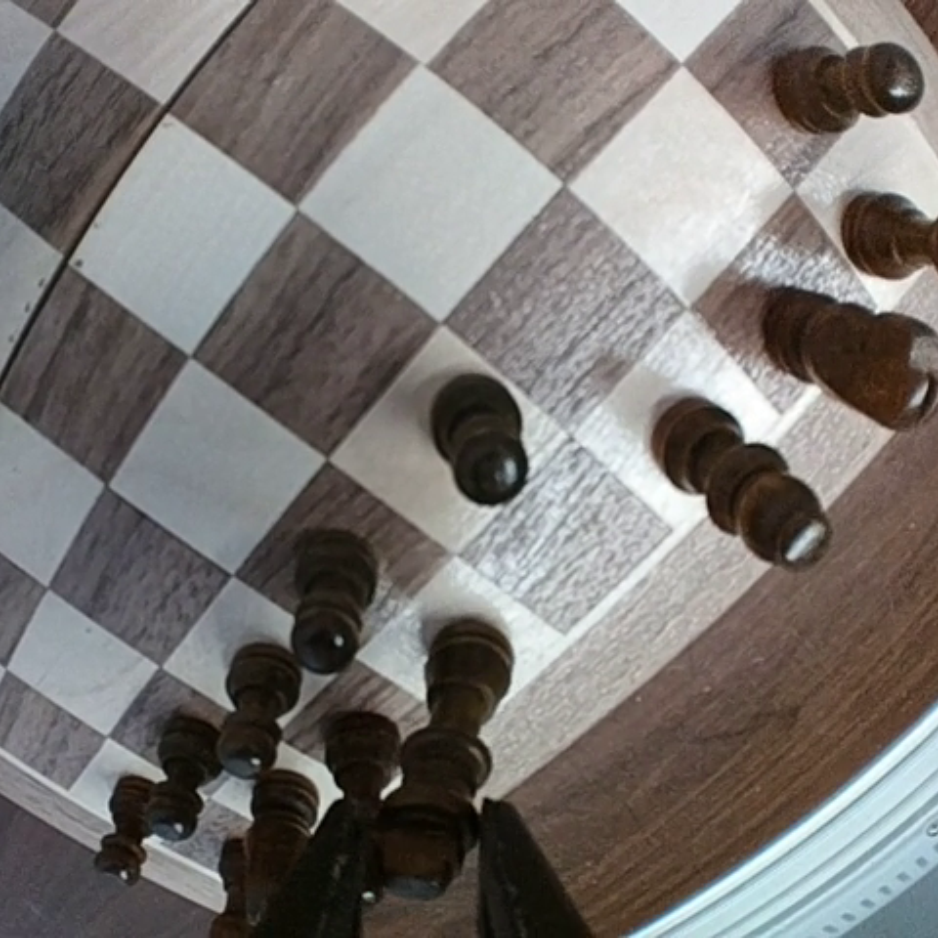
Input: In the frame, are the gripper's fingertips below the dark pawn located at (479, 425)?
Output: yes
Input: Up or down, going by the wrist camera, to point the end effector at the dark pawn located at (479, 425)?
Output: up
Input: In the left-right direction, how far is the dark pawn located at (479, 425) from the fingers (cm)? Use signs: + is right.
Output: 0.7
